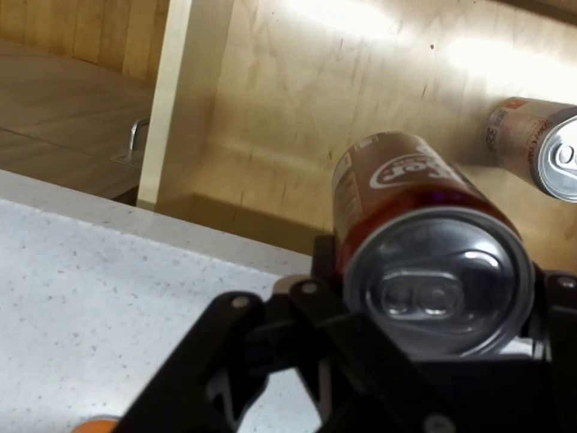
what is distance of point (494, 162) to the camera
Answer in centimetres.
That's 35.1 cm.
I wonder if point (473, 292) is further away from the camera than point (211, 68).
no
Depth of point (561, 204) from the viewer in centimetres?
Looks like 35.3 cm.
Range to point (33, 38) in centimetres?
Around 107.9 cm.
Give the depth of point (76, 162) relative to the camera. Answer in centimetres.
Its depth is about 39.3 cm.
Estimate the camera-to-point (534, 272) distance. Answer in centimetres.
Approximately 12.6 cm.
